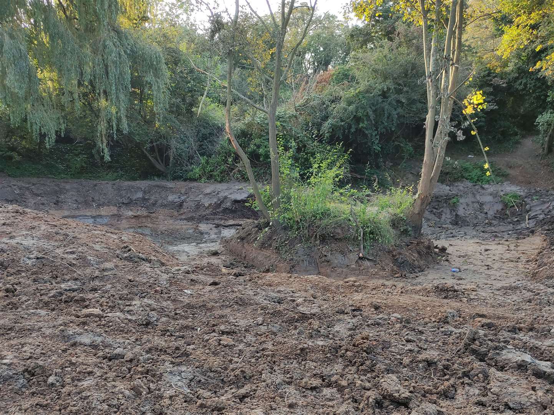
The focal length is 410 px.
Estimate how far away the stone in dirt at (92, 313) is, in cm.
326.8
